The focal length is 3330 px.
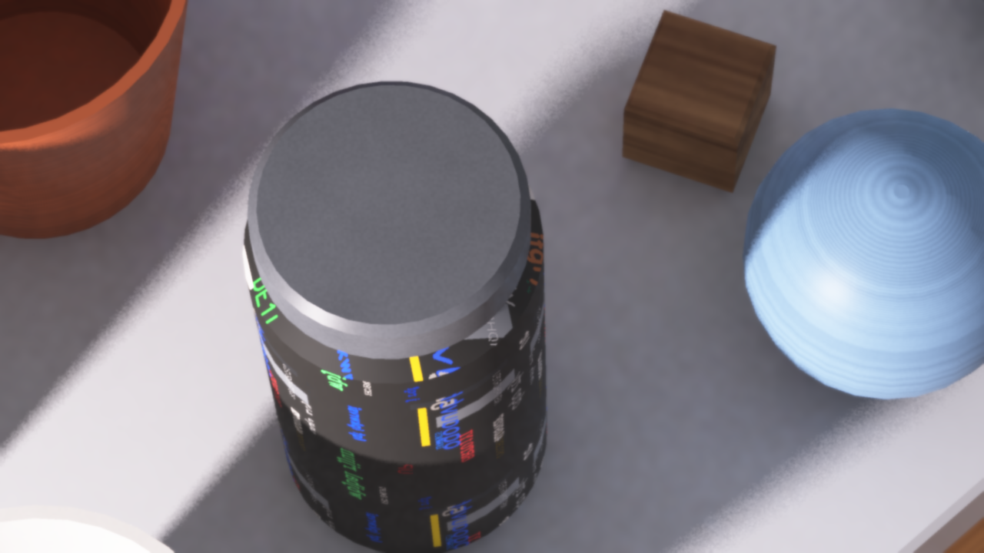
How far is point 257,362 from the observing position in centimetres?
79.3

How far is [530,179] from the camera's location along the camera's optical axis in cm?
81.1

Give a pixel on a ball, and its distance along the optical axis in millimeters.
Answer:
(873, 253), 732 millimeters

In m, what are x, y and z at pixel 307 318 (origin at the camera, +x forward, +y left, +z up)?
(0.656, 0.036, -0.008)

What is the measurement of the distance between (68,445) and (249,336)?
0.164 ft

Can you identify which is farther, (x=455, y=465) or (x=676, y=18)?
(x=676, y=18)

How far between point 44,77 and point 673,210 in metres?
0.158

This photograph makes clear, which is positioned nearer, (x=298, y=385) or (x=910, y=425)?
(x=298, y=385)

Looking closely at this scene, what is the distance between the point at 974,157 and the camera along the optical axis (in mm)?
745

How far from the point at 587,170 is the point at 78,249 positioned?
125mm

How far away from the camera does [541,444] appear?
29.99 inches

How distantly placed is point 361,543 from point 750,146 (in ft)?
0.457

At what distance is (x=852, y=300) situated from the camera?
735 mm

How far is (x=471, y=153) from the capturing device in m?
0.666

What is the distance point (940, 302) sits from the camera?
0.734m

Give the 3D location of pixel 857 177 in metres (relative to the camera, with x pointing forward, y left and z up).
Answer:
(0.737, -0.081, 0.022)

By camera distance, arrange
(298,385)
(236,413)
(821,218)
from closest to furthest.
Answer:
(298,385)
(821,218)
(236,413)

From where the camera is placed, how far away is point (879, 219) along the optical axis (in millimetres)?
732
